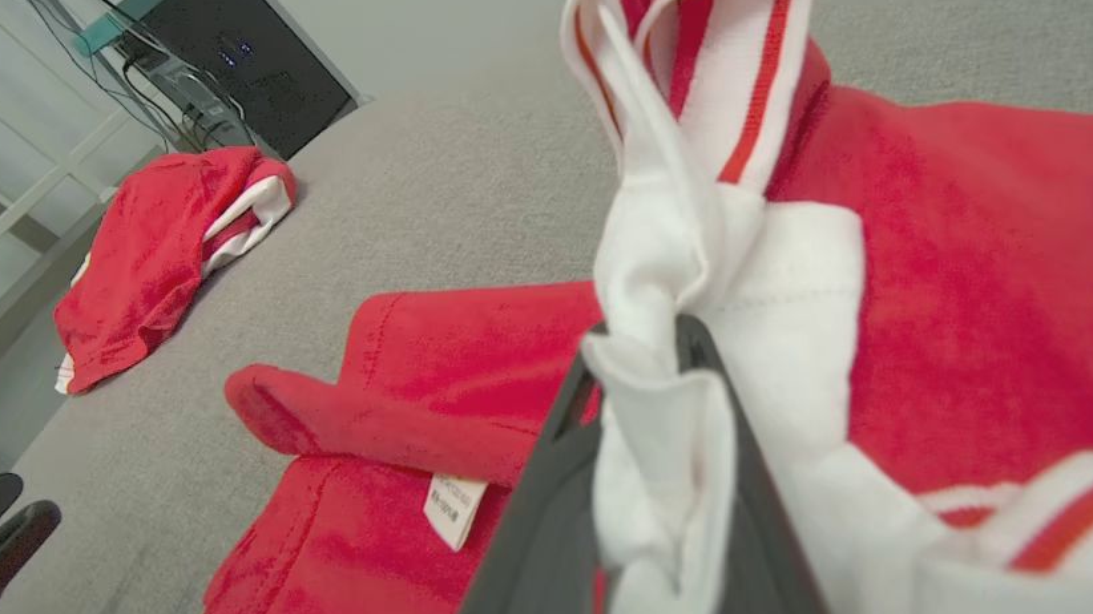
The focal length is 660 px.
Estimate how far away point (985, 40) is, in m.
0.210
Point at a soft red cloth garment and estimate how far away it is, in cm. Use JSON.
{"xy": [198, 206], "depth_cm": 41.7}
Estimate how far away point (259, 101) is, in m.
1.593
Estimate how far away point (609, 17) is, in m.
0.107
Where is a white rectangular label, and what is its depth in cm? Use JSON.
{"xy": [454, 492], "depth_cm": 17.1}
